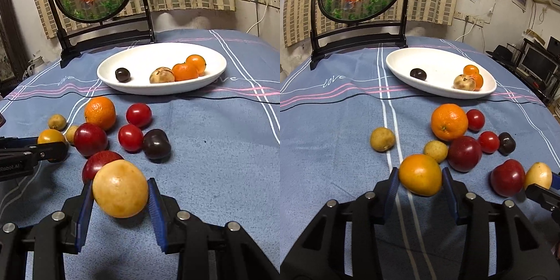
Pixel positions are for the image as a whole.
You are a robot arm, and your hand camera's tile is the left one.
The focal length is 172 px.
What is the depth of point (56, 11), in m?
0.492
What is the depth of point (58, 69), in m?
0.567
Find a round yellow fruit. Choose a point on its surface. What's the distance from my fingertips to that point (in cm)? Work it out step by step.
Where the fingertips would meet: at (123, 186), depth: about 12.9 cm
Round yellow fruit: at (120, 189), depth: about 9.8 cm
Ahead = object depth - fingertip depth = 9.8 - 12.9 = -3.1 cm
Right of the fingertips: about -0.2 cm
Down from the fingertips: about -0.8 cm
Straight-line distance = sqrt(ahead^2 + right^2 + down^2) = sqrt((-3.1)^2 + (-0.2)^2 + (-0.8)^2) = 3.2 cm
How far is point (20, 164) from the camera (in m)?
0.124
